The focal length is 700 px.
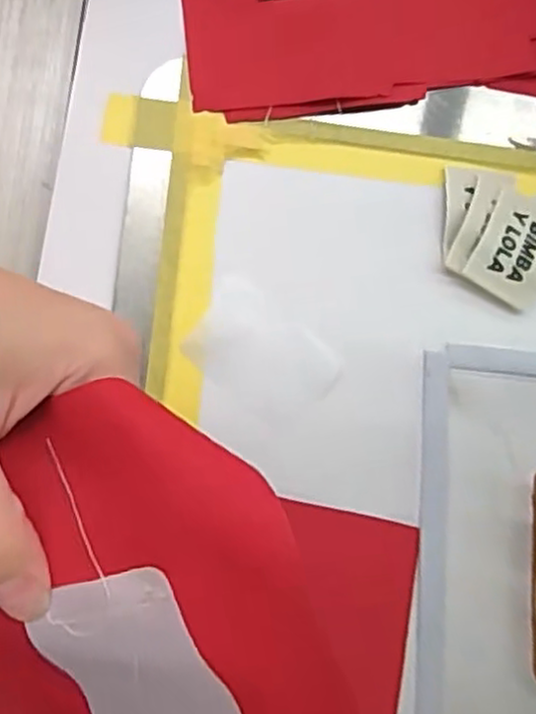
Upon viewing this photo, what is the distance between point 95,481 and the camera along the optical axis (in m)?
0.184

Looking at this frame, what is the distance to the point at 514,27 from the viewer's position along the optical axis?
0.339 metres

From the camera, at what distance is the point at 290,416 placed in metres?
0.326

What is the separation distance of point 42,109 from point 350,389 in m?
0.192

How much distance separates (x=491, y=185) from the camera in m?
0.338

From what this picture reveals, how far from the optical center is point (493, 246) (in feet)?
1.092

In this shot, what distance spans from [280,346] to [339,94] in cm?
11.9

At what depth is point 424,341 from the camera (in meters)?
0.333

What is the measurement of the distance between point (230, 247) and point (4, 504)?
171 millimetres

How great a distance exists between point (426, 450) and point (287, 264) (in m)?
0.099

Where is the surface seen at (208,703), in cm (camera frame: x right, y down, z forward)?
(-1.6, 7.9, 18.5)

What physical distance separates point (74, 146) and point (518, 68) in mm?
215

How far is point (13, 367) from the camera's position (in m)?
0.181

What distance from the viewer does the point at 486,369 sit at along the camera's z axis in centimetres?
34.0

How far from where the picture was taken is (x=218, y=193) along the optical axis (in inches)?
12.26

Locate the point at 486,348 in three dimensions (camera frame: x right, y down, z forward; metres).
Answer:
(0.095, -0.007, 0.341)

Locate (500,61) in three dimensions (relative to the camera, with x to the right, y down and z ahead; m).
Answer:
(0.111, -0.142, 0.337)
